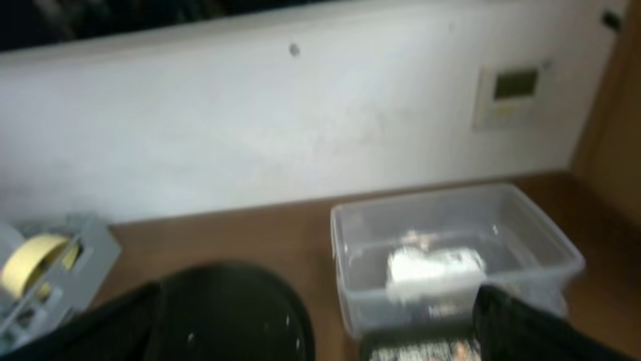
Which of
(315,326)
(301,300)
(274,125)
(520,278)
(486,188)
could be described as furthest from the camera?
(274,125)

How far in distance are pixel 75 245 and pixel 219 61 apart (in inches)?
16.56

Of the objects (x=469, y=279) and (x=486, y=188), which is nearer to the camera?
(x=469, y=279)

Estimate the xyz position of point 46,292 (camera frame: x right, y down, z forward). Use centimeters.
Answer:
(-43.5, 18.0, 51.7)

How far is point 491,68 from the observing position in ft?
1.928

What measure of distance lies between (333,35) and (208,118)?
0.281 m

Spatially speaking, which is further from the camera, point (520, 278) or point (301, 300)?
point (301, 300)

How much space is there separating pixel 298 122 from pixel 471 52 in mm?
337

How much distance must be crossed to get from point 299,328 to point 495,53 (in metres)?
0.571

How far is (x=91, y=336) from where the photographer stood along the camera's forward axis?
0.215 feet

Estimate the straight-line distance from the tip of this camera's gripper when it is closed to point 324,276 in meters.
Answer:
0.495

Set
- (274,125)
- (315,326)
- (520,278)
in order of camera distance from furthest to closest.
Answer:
1. (274,125)
2. (315,326)
3. (520,278)

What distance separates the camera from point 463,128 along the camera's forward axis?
661mm

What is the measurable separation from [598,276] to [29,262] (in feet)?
2.950

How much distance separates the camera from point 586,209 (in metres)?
0.618

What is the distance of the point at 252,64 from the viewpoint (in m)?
0.576

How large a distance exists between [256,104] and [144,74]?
20.5 centimetres

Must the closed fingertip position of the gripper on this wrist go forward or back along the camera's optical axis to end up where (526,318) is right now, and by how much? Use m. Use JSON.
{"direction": "back", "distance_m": 0.023}

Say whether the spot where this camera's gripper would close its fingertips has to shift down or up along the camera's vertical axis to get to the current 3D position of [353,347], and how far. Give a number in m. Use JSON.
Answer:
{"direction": "down", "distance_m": 0.203}

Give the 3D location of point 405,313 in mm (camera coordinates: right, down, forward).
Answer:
(122, 187, 453)

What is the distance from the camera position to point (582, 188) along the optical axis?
66.6 cm

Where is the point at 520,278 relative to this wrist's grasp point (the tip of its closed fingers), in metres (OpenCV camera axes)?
(0.253, 0.088, 0.307)

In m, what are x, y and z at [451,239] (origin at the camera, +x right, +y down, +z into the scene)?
(0.249, 0.111, 0.605)

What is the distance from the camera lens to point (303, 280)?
0.569 meters

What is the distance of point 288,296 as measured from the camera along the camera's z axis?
0.536 m

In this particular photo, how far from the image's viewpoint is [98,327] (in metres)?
0.067
